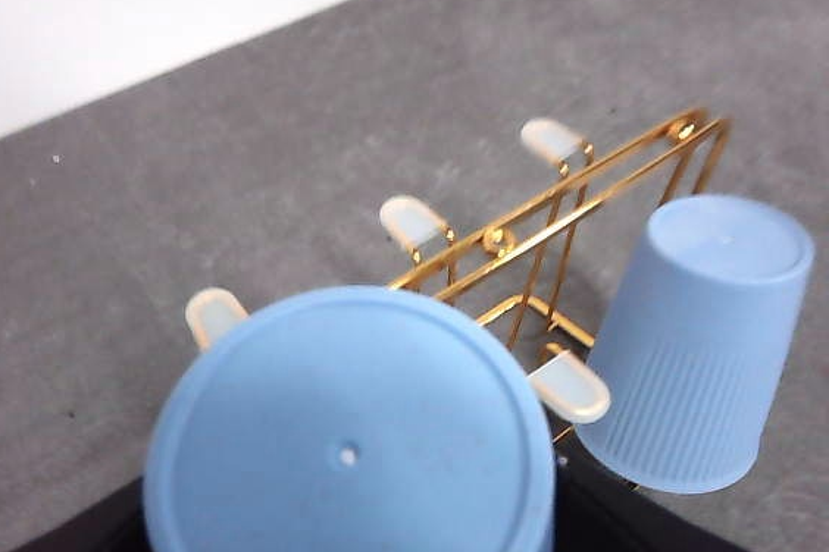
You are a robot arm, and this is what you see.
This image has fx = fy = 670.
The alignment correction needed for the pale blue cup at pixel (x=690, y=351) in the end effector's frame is 120 millimetres right and 24 millimetres down.
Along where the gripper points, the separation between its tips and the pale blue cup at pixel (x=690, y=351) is 118 millimetres.
